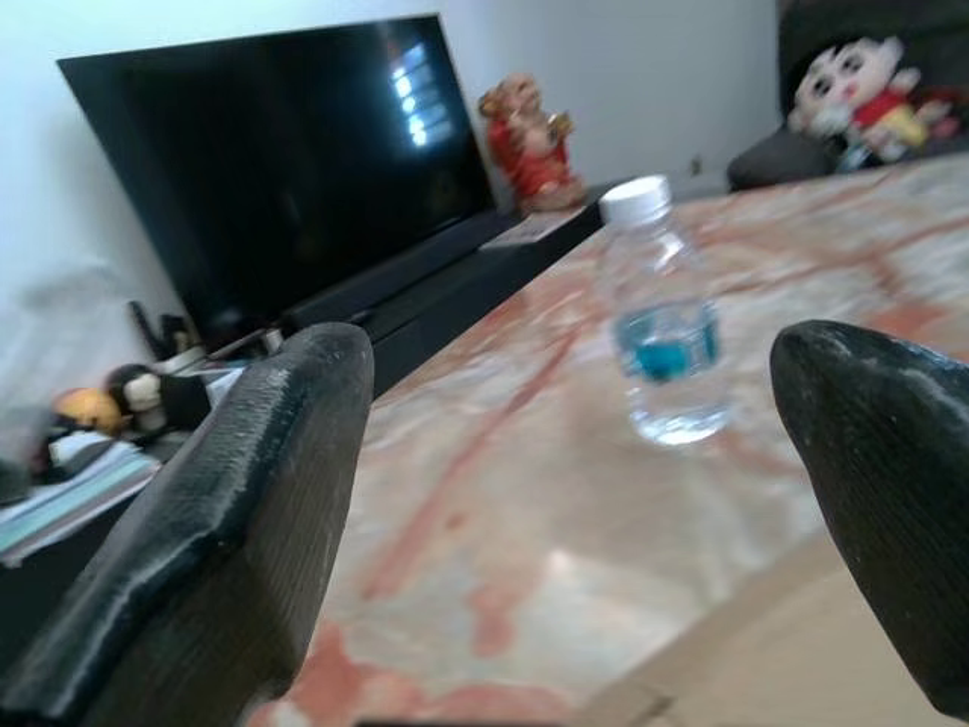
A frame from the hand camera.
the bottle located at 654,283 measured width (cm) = 4.8
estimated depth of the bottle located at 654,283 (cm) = 29.2
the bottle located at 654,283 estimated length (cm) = 13.5
